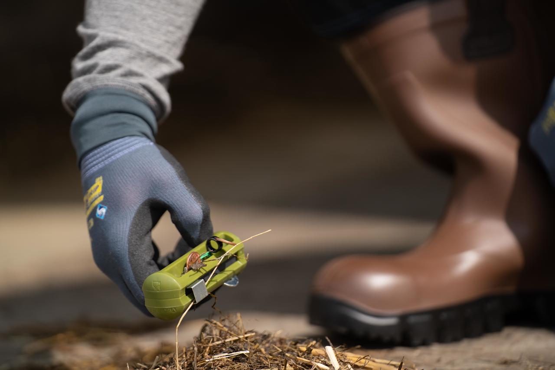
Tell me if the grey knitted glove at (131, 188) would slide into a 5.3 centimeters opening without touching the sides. No.
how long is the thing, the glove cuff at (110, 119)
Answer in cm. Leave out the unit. 7.8
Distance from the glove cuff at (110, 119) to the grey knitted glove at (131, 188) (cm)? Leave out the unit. 7.3
